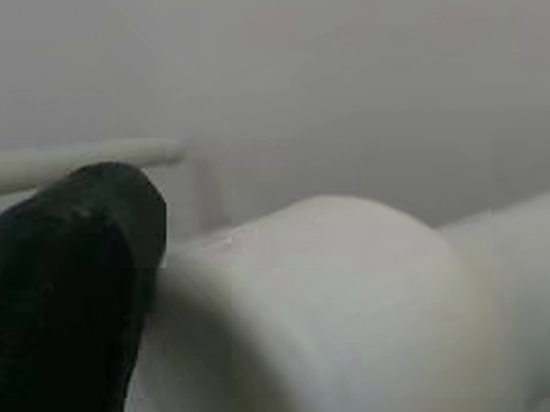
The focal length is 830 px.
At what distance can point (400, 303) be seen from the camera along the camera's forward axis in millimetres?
88

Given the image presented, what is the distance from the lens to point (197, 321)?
0.09 metres

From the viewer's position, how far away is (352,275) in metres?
0.09

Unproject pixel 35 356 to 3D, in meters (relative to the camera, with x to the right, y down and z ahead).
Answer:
(-0.019, 0.012, 0.072)

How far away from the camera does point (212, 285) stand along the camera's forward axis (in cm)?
8.6

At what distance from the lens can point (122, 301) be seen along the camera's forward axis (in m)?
0.09

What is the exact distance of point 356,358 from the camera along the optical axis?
0.08 metres

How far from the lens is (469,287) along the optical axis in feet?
0.31

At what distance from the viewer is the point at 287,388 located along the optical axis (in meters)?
0.08

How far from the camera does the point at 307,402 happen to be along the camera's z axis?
81 mm

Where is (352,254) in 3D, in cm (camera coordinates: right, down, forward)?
(0.8, 0.5, 9.1)
